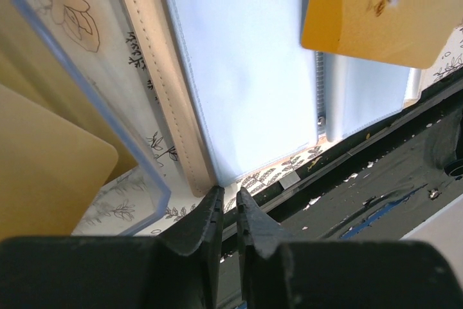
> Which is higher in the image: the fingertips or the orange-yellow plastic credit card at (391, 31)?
In the image, the orange-yellow plastic credit card at (391, 31) appears higher than the fingertips.
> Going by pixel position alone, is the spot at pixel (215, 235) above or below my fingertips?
The spot at pixel (215, 235) appears below the fingertips in the shot.
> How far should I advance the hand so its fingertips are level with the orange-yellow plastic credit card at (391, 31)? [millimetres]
28 millimetres forward.
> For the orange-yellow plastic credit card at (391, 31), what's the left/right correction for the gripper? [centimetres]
I'd say 7 centimetres right.
